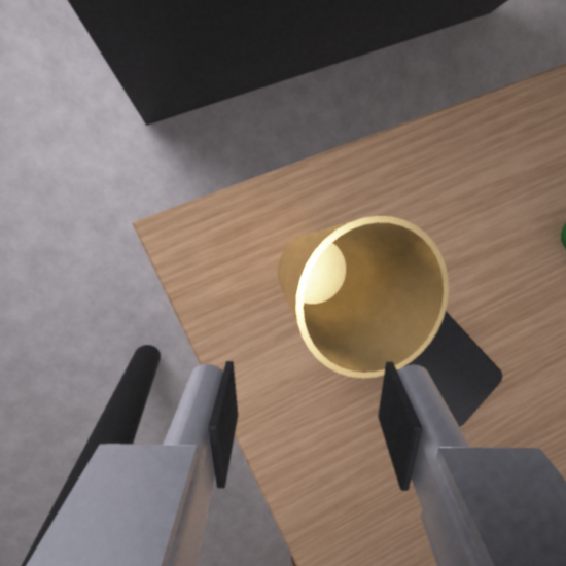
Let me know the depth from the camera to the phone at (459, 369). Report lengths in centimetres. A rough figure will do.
approx. 30 centimetres
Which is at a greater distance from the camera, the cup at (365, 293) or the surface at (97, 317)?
the surface at (97, 317)
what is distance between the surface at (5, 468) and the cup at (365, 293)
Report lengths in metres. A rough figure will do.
approx. 1.49 metres
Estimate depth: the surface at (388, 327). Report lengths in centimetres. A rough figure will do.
approx. 20 centimetres
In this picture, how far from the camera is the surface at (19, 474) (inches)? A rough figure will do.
approx. 45 inches
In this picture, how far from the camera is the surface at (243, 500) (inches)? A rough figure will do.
approx. 54 inches
